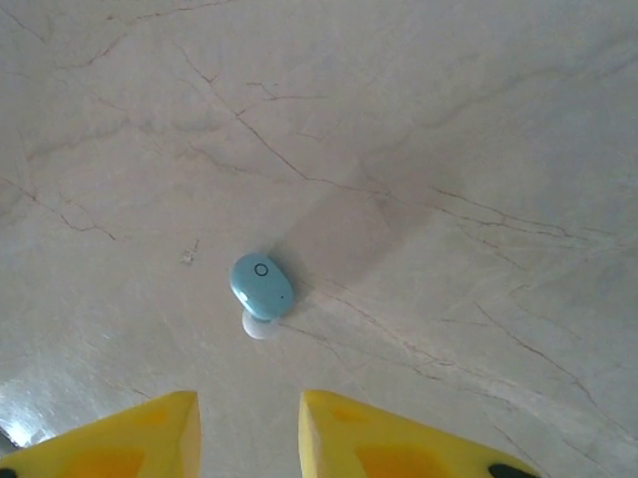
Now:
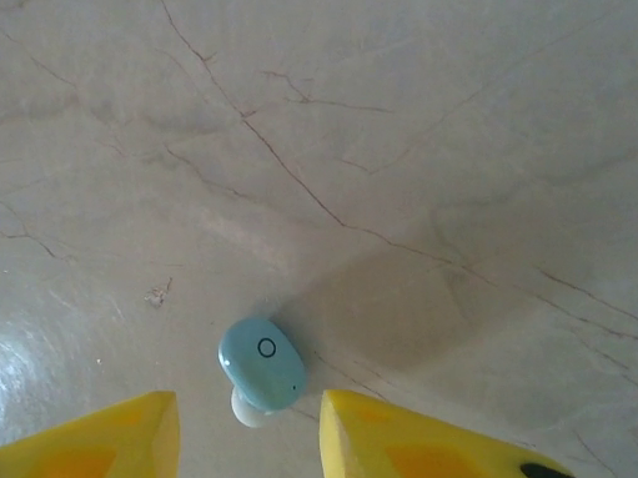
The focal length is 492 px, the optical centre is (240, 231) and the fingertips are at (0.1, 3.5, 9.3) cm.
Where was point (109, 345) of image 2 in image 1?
[156, 303]
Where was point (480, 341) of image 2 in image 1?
[404, 246]
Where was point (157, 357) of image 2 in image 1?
[190, 304]
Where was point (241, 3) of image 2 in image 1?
[229, 42]
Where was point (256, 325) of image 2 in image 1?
[254, 258]
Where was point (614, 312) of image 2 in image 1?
[482, 209]
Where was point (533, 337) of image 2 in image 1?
[437, 237]
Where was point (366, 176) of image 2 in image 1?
[317, 142]
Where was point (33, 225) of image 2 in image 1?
[99, 218]
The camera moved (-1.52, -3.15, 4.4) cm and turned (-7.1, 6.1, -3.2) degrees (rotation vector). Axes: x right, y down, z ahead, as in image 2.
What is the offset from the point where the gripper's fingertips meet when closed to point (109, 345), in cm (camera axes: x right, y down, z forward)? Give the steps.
In image 1: (156, 303)
Lens distortion: small
Corrected for the turn = (156, 303) rotated by (7.1, -6.1, 3.2) degrees = (100, 236)
Shift in y = 236 - 345 = -109 px
Pixels from centre = 236 - 231 = 5 px
Depth = (focal length * move down - pixels from centre * move ahead) / shift = (492 * (-3.15) - 5 * 4.4) / (-109) = (-1549.8 - 22) / (-109) = -1571.8 / (-109) = 14.4 cm
Right of the camera = (x - centre x) * depth / focal length = (109 - 240) * 14.4 / 492 = -3.8 cm
Down from the camera = (y - centre y) * depth / focal length = (345 - 231) * 14.4 / 492 = 3.3 cm
From the fingertips = (right, down, depth) - fingertips = (-3.8, 3.3, 14.4) - (0.1, 3.5, 9.3) = (-3.9, -0.2, 5.1) cm
Would closing now pinch that exact spot? no
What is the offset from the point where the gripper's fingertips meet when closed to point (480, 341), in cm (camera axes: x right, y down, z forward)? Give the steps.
In image 1: (404, 246)
Lens distortion: small
Corrected for the turn = (404, 246) rotated by (7.1, -6.1, 3.2) degrees = (349, 193)
Shift in y = 193 - 341 = -148 px
Pixels from centre = 193 - 231 = -38 px
Depth = (focal length * move down - pixels from centre * move ahead) / shift = (492 * (-3.15) - (-38) * 4.4) / (-148) = (-1549.8 - (-167.2)) / (-148) = -1382.6 / (-148) = 9.3 cm
Right of the camera = (x - centre x) * depth / focal length = (480 - 240) * 9.3 / 492 = 4.5 cm
Down from the camera = (y - centre y) * depth / focal length = (341 - 231) * 9.3 / 492 = 2.1 cm
From the fingertips = (right, down, depth) - fingertips = (4.5, 2.1, 9.3) - (0.1, 3.5, 9.3) = (4.4, -1.4, 0.0) cm
Would closing now pinch that exact spot? maybe
